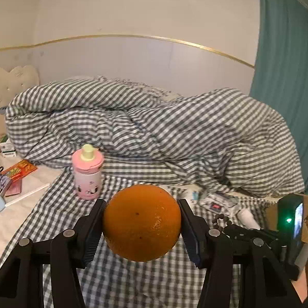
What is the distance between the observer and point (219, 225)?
407mm

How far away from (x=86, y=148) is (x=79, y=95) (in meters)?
0.198

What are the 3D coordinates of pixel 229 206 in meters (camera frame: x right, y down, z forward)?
(0.242, 0.164, 0.445)

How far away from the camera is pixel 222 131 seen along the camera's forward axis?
43.9cm

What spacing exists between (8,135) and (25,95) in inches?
6.02

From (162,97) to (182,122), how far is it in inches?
12.80

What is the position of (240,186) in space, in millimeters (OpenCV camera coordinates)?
(305, 106, 490)

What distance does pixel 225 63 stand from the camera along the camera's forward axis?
1.056 metres

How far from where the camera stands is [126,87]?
1.859ft

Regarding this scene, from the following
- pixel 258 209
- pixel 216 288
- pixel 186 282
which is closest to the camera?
pixel 216 288

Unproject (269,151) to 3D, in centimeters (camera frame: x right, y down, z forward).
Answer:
(41.8, -1.5, 46.4)

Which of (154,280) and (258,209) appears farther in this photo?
(258,209)

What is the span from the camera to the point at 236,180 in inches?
19.34

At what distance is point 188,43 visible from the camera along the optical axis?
100.6cm

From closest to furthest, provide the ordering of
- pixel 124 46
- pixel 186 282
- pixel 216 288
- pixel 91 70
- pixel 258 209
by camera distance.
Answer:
pixel 216 288 → pixel 186 282 → pixel 258 209 → pixel 124 46 → pixel 91 70

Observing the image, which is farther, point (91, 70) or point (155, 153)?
point (91, 70)

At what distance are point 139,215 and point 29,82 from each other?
1617mm

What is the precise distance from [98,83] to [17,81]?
106.4cm

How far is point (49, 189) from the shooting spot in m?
0.394

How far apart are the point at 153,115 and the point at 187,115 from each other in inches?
3.84

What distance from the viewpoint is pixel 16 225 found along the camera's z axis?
26.6 centimetres

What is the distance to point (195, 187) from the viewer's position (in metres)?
0.549

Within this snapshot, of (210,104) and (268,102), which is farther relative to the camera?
(268,102)
